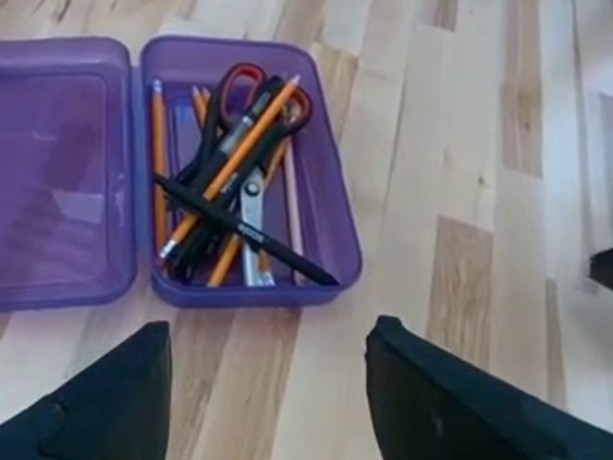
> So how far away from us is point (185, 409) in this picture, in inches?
13.8
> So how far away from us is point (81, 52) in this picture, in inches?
17.3
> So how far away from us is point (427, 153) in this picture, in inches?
20.5
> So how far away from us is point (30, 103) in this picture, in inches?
16.7
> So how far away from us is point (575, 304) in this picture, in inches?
19.0
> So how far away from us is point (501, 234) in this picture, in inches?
19.6
